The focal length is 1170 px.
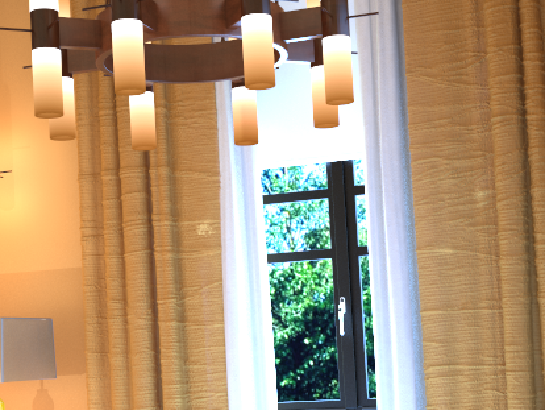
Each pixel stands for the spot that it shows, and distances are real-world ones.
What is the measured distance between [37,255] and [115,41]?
116 inches

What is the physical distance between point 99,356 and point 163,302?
0.44 m

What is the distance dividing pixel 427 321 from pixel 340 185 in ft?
3.01

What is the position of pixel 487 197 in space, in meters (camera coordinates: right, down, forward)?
(0.95, -0.03, 5.19)

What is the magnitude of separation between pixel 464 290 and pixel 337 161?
1.02 metres

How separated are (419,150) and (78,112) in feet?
5.63

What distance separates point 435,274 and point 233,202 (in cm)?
102

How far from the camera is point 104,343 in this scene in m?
5.70

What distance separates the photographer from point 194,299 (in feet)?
18.3

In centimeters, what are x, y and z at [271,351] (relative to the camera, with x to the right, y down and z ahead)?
(0, 70, 553)

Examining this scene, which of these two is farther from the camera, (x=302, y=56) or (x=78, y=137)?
(x=78, y=137)

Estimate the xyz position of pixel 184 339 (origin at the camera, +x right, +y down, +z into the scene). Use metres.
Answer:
(-0.42, 0.65, 5.58)

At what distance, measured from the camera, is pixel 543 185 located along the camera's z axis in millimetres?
5032

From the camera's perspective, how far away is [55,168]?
6054 mm

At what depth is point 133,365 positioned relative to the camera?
18.2ft

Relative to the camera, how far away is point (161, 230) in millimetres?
5610

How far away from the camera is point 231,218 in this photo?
5543mm

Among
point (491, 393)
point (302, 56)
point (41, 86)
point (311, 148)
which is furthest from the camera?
point (311, 148)

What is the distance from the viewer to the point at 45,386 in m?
5.95

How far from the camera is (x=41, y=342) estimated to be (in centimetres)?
560

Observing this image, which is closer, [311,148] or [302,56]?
[302,56]

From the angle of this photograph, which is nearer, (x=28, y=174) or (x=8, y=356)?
(x=8, y=356)

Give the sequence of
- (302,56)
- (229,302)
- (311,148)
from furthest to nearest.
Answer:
(311,148) → (229,302) → (302,56)
